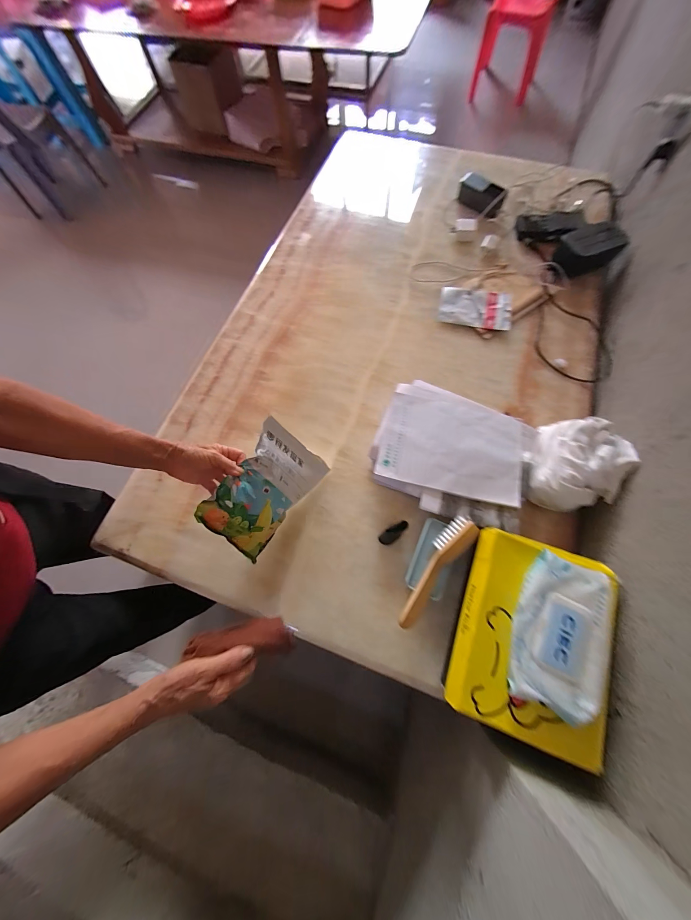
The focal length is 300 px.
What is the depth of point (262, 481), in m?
0.509
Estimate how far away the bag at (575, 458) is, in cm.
56.3
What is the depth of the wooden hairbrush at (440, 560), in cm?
49.5
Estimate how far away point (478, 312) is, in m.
0.736
